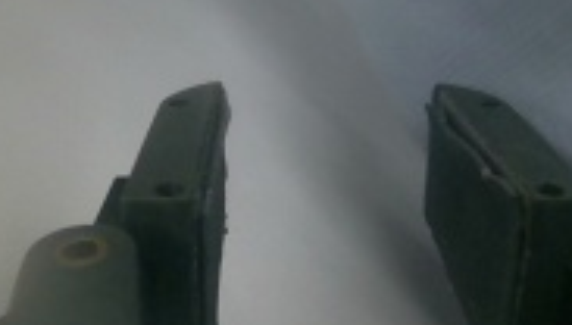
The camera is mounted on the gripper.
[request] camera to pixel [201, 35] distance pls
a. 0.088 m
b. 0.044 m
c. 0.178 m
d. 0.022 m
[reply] c
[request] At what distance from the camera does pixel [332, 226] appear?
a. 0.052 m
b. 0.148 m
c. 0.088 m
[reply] b
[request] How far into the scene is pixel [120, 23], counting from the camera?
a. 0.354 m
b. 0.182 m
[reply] b
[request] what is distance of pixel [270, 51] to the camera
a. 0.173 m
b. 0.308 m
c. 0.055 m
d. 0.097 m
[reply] a
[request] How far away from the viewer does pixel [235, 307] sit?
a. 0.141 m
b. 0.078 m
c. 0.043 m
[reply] a
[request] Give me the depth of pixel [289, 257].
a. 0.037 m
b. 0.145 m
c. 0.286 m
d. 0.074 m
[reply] b
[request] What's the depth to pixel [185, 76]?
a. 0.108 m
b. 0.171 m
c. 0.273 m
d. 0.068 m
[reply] b
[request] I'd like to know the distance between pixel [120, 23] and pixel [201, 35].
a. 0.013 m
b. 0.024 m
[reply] b
